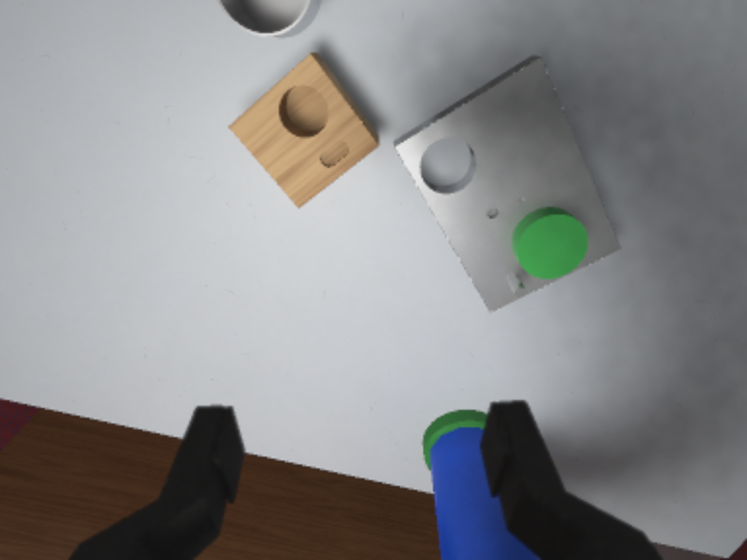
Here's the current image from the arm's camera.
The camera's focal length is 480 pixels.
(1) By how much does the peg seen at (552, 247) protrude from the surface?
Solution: 1.8 cm
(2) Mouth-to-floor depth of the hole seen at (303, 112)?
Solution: 3.1 cm
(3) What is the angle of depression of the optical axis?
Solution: 64°
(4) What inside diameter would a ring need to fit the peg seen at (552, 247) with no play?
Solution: 5.5 cm
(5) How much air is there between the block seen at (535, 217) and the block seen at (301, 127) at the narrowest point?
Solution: 1.2 cm
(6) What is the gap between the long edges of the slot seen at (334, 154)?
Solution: 1.2 cm
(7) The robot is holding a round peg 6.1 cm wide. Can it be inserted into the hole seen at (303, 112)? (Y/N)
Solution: N
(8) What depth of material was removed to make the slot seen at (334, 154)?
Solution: 0.7 cm
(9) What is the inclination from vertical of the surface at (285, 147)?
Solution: 89°
